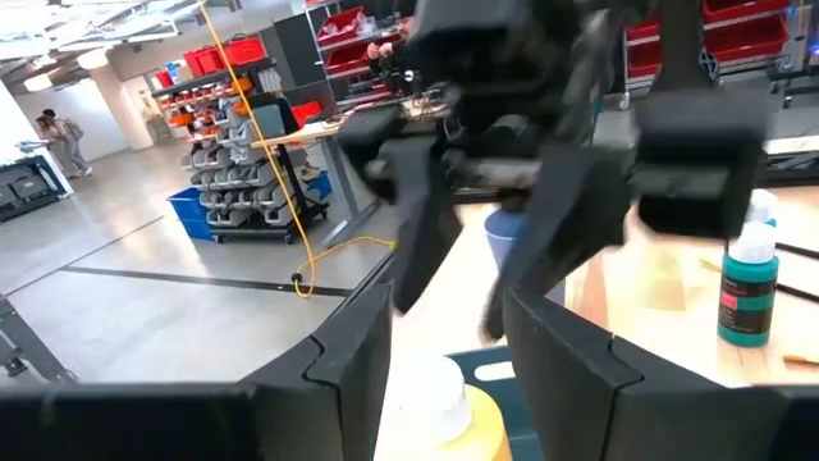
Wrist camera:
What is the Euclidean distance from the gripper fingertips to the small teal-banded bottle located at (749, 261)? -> approximately 31.1 cm
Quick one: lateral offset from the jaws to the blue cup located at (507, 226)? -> 8.5 cm right
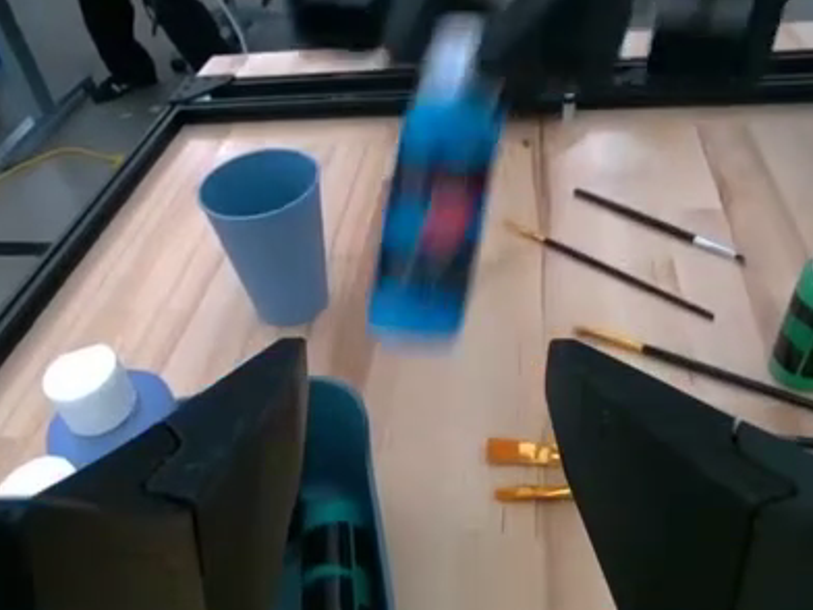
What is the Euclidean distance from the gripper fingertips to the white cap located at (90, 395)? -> approximately 17.2 cm
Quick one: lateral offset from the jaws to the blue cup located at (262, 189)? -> 8.7 cm left
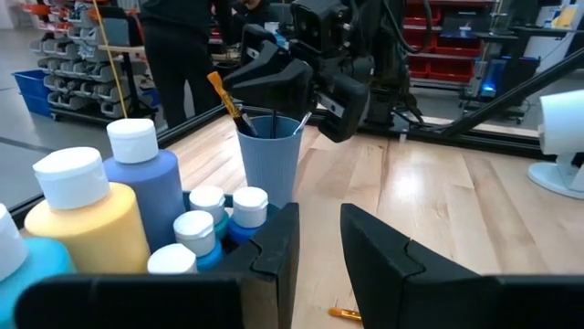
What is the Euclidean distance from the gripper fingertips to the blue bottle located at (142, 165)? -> approximately 14.0 cm
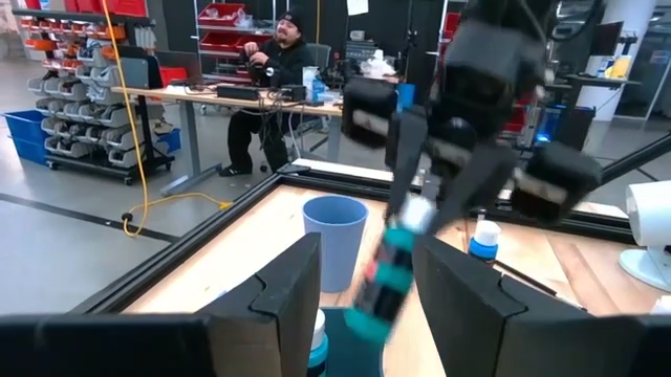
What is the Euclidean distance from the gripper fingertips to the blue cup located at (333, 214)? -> approximately 33.7 cm
